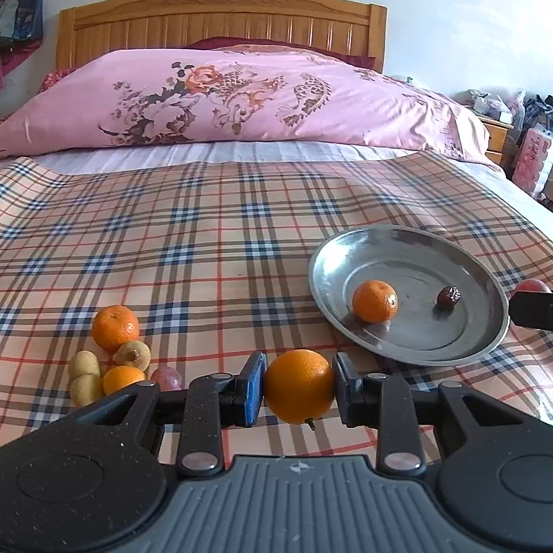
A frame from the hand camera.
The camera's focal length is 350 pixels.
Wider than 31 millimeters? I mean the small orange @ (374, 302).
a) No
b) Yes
b

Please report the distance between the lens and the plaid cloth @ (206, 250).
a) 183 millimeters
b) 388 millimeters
b

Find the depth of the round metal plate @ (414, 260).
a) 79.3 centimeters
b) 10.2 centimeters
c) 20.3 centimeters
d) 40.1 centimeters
d

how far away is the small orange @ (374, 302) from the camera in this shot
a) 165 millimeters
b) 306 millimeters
b

